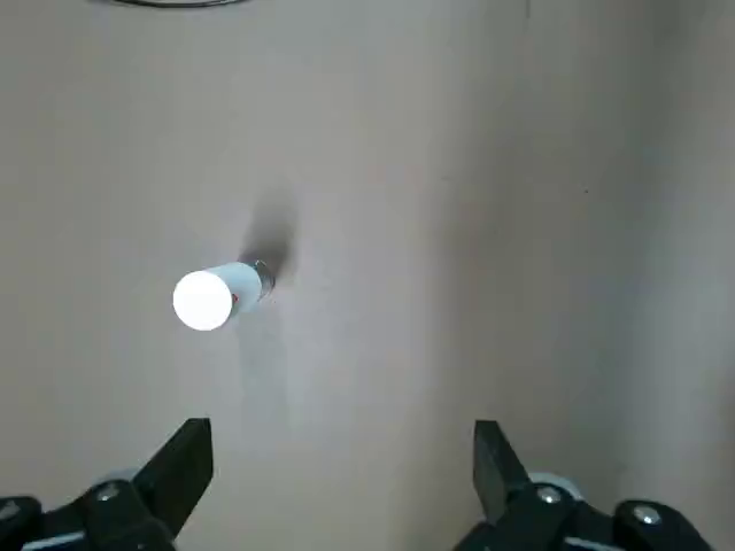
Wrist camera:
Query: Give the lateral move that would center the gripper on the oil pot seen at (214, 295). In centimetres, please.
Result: 15.1 to the left
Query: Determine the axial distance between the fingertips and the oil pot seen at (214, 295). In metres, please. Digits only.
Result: 0.286
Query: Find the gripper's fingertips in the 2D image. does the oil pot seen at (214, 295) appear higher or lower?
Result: higher
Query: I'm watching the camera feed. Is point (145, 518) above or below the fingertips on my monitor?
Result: below
